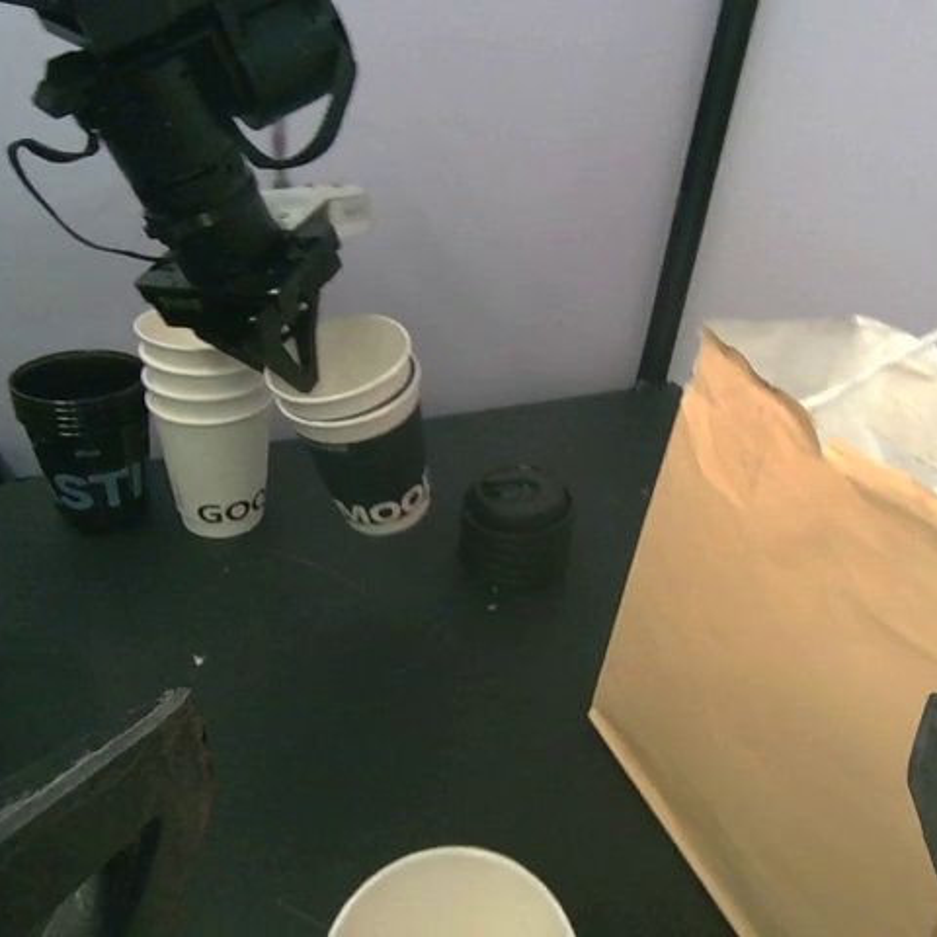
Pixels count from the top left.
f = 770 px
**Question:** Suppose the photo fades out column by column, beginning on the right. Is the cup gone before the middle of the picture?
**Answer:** no

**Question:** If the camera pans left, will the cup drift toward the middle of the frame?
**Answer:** yes

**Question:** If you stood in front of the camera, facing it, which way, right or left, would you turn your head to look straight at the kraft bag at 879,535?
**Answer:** left

